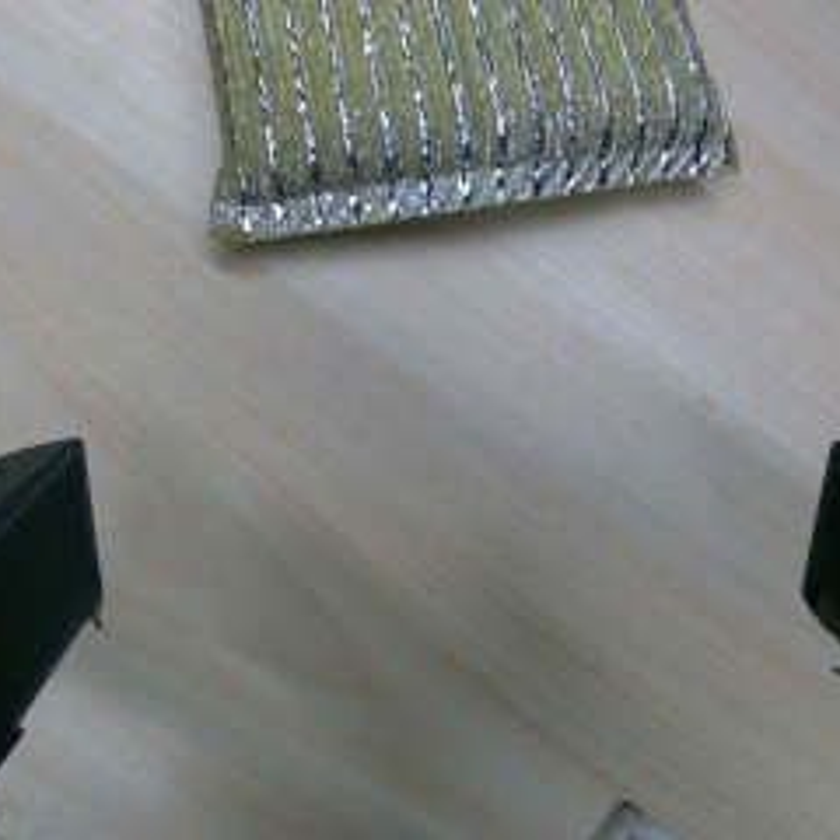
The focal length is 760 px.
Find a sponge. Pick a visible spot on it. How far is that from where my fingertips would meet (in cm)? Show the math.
Where the fingertips would meet: pixel (444, 463), depth: about 11.2 cm
Sponge: pixel (467, 96), depth: about 13.2 cm
Forward = object depth - fingertip depth = 13.2 - 11.2 = 2.0 cm
Right of the fingertips: about 0.6 cm
Down from the fingertips: about -6.3 cm
Distance = sqrt(forward^2 + right^2 + down^2) = sqrt(2.0^2 + 0.6^2 + (-6.3)^2) = 6.6 cm
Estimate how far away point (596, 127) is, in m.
0.134
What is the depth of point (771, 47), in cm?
15.6
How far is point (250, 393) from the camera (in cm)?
13.3
